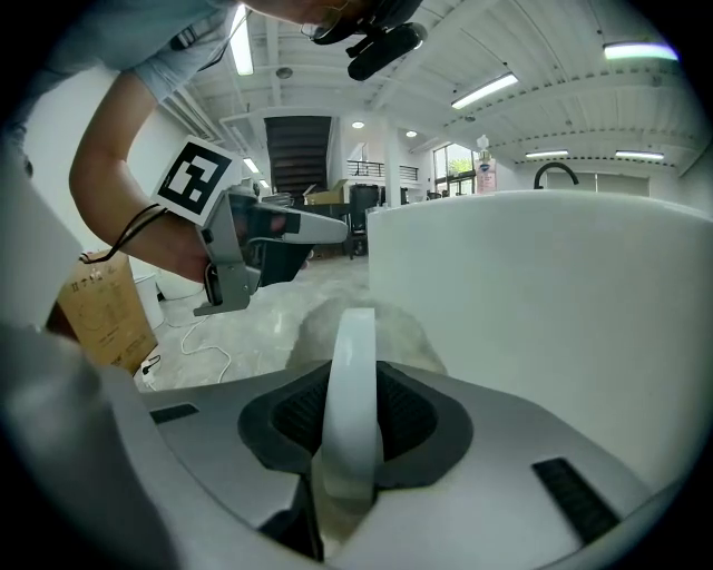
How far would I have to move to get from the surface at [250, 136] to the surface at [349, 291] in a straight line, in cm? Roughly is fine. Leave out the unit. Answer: 420
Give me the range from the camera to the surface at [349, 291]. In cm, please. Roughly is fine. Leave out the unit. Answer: 140
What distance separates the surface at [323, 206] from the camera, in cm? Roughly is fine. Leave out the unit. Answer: 221
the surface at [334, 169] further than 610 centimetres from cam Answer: nope
